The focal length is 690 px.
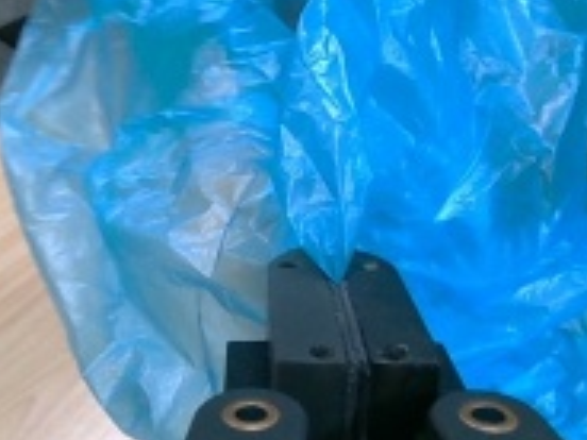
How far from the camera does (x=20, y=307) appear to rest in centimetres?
42.4

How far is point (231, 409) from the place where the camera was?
0.232 feet

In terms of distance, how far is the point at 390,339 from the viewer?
84mm

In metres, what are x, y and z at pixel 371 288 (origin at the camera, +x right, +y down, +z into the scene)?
(0.011, 0.010, 0.099)

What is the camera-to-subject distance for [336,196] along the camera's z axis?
0.115 m

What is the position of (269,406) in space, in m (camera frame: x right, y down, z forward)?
(-0.003, 0.020, 0.072)

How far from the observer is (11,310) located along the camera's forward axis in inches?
16.58

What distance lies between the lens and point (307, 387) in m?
0.079

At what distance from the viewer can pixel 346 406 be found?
3.16 inches

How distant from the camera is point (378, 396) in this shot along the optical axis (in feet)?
0.260

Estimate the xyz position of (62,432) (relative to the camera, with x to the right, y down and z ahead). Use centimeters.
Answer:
(-12.9, 11.9, 37.5)

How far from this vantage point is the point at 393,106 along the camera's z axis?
13.3cm
